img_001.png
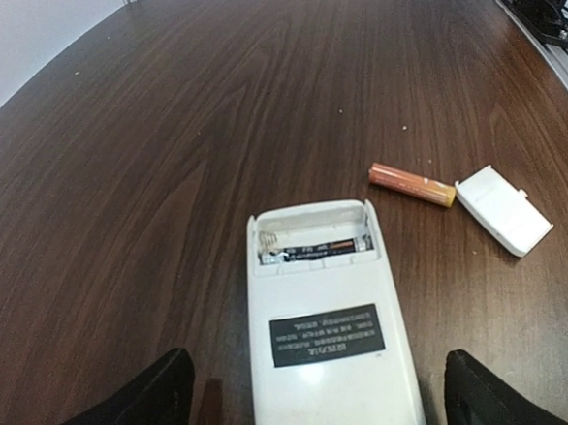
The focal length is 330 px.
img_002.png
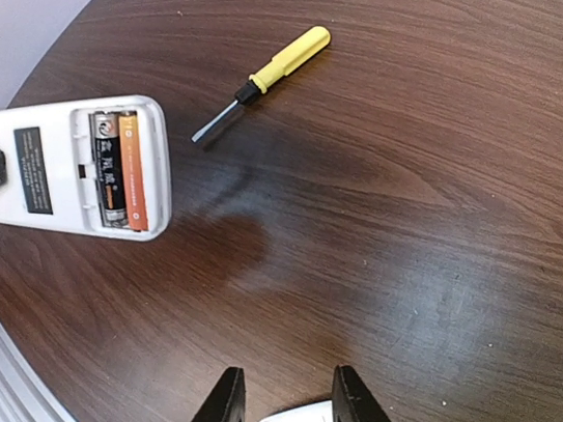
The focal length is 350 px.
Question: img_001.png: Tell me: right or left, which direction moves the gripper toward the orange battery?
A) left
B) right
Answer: B)

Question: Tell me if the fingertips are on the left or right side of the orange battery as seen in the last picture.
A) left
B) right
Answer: B)

